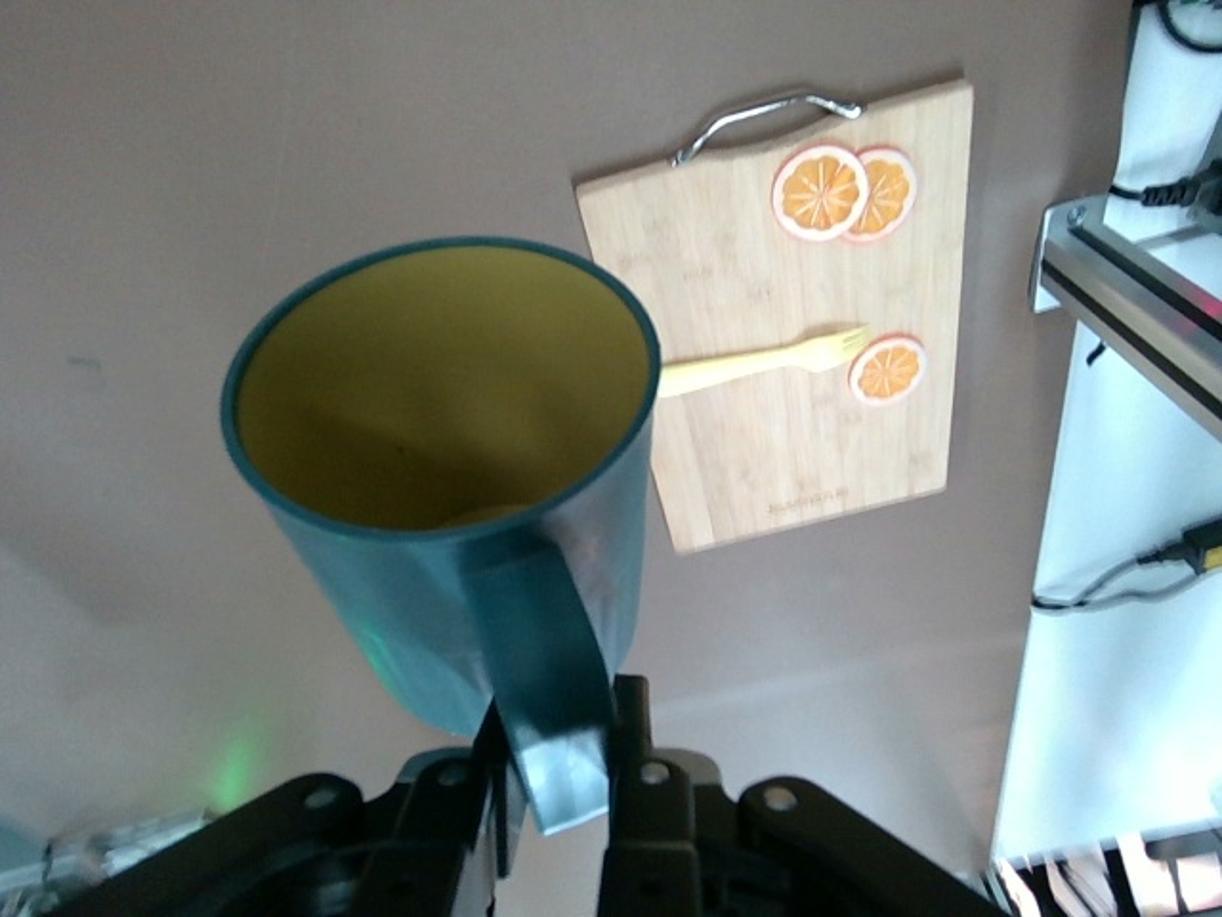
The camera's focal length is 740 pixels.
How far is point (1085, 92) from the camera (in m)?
0.445
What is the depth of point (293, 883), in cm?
10.5
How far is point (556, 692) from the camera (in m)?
0.119
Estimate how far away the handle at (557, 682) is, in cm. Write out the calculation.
Actual size ~ 1.8 cm
Opposite edges: (497, 703), (604, 666)
Size in the image = sqrt((604 - 497)**2 + (703 - 666)**2) = 113 px
Depth = focal length * actual size / size in the image = 740 * 1.8 / 113 = 11.8 cm
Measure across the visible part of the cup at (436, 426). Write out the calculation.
Actual size ~ 10.6 cm
Opposite edges: (411, 710), (453, 240)
Size in the image = sqrt((453 - 411)**2 + (710 - 240)**2) = 472 px
